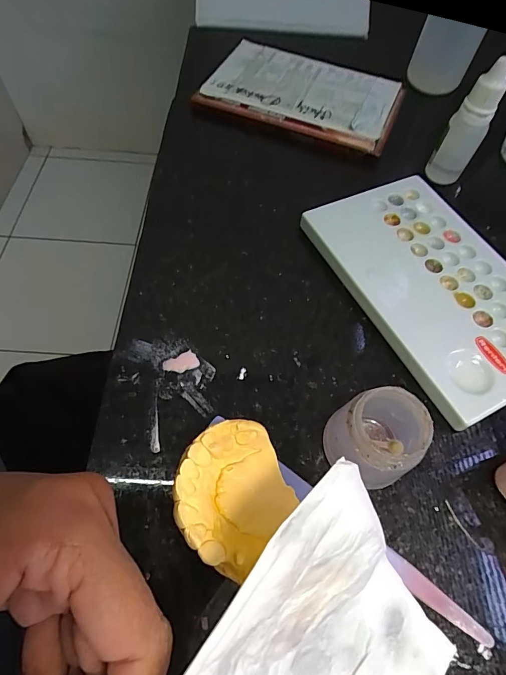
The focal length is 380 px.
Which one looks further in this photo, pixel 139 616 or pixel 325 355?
pixel 325 355

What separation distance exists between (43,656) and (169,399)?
0.342 feet

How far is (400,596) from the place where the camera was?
0.150 m

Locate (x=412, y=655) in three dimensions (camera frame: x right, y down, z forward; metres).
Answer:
(0.060, 0.120, 0.144)

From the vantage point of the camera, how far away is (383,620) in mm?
145

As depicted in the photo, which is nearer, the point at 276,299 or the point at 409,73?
the point at 276,299

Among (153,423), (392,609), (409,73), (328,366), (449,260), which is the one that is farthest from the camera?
(409,73)

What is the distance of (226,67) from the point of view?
0.322 metres

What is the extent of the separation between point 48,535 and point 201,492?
0.058m

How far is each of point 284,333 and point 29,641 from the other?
16.4 centimetres

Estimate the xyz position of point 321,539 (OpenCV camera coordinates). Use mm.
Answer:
(21, 63, 118)

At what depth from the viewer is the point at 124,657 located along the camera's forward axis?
0.095 m

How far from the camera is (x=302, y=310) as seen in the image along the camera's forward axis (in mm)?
220

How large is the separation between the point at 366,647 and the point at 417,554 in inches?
1.68

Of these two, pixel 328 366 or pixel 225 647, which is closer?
pixel 225 647

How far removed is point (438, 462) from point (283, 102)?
0.275 metres

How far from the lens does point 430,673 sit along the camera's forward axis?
0.142m

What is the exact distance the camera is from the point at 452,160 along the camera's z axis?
27.0 cm

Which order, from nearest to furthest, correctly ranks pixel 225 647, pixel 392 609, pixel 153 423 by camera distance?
pixel 225 647 < pixel 392 609 < pixel 153 423

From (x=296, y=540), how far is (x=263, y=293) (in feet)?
0.468

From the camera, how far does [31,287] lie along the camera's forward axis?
1.048m

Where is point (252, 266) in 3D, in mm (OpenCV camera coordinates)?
(-1, -43, 235)

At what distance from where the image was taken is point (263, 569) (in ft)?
0.342
